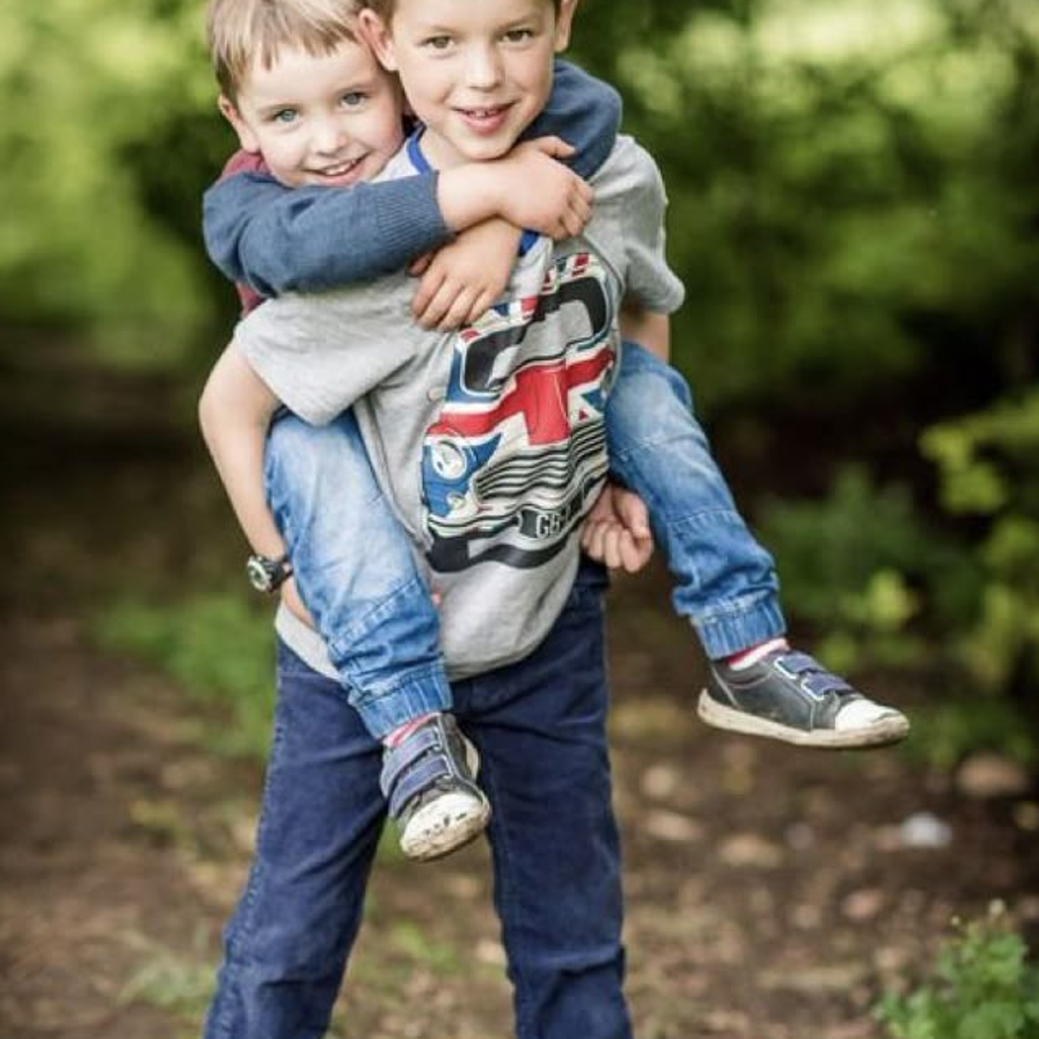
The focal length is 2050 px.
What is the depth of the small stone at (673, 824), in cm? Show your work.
Opposite edges: (644, 820), (702, 835)
Actual size ≈ 15.6 cm
Size in pixels = sqrt((702 - 644)^2 + (835 - 820)^2) = 60 px
Depth = focal length * actual size / size in pixels = 2050 * 15.6 / 60 = 533.0 cm
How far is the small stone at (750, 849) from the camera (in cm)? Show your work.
Opposite edges: (719, 849), (782, 854)
Actual size ≈ 16.1 cm
Size in pixels = sqrt((782 - 719)^2 + (854 - 849)^2) = 63 px
Depth = focal length * actual size / size in pixels = 2050 * 16.1 / 63 = 523.9 cm
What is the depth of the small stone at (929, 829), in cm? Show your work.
Opposite edges: (899, 832), (952, 832)
Actual size ≈ 13.2 cm
Size in pixels = 952 - 899 = 53 px
Depth = focal length * actual size / size in pixels = 2050 * 13.2 / 53 = 510.6 cm
